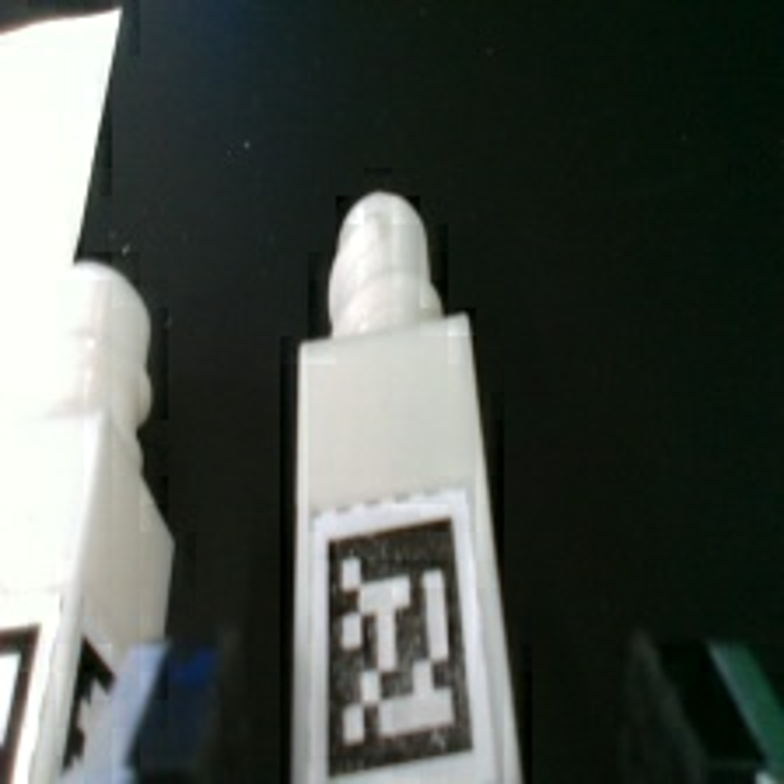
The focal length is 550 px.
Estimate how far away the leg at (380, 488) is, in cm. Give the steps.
Actual span ≈ 2.9 cm
Opposite edges: (299, 488), (484, 488)
Span in pixels = 484 - 299 = 185 px
Distance from the camera = focal length × actual span / span in pixels = 550 × 2.9 / 185 = 8.6 cm
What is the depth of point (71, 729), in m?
0.080
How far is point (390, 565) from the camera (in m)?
0.083
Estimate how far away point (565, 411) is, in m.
0.124
